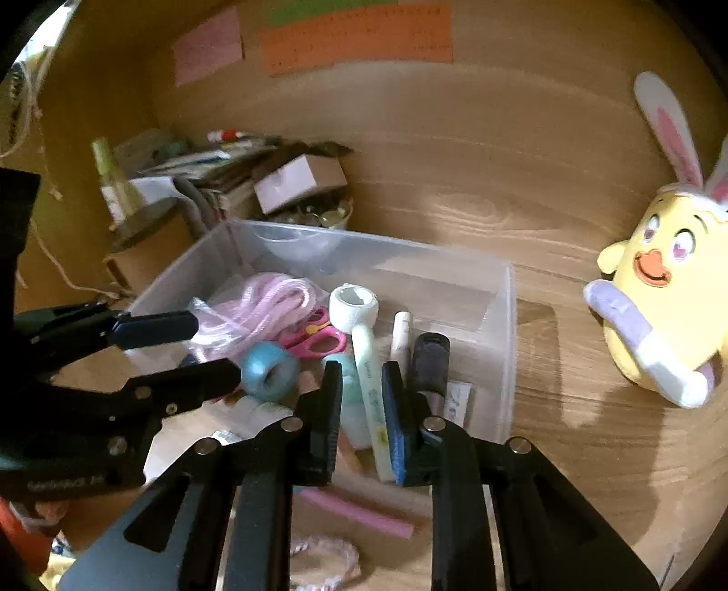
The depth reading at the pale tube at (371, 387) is 0.17 m.
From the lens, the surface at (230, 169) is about 0.24 m away.
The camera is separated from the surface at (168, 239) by 0.21 m.
